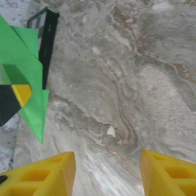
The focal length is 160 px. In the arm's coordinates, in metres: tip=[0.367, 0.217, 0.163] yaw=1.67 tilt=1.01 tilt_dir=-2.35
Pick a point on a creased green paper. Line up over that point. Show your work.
Creased green paper: pixel (20, 61)
Spot straight below the gripper: (193, 148)
Gap right in the image ~ -0.185 m
Gap up in the image ~ 0.135 m
Image right, in the arm's axes = (cos(yaw), sin(yaw)) = (cos(1.67), sin(1.67)) = (-0.099, 0.995)
Image up, in the arm's axes = (-sin(yaw), cos(yaw)) = (-0.995, -0.099)
Move = gap right * image right + gap up * image up = -0.185 * (-0.099, 0.995) + 0.135 * (-0.995, -0.099) = (-0.116, -0.197) m
Goal = tip + move = (0.367, 0.217) + (-0.116, -0.197) = (0.251, 0.020) m
Length of the move = sqrt((-0.116)**2 + (-0.197)**2) = 0.229 m
Lined up already (within 0.02 m)? 0.229 >= 0.02, so no
